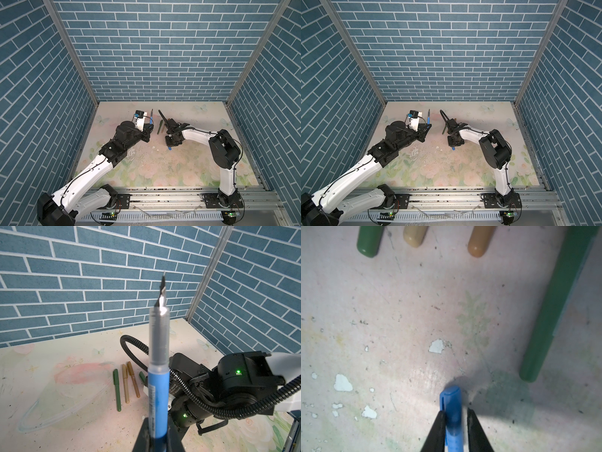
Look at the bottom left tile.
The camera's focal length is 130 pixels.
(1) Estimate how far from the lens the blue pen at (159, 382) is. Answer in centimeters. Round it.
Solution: 6 centimeters
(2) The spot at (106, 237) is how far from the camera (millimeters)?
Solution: 420 millimeters
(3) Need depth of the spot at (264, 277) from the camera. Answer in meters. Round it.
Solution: 0.55 meters
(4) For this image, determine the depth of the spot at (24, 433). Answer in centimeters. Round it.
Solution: 29 centimeters
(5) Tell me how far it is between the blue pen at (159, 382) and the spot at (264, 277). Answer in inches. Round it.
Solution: 29 inches
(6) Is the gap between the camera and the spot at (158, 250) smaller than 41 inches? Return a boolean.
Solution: True
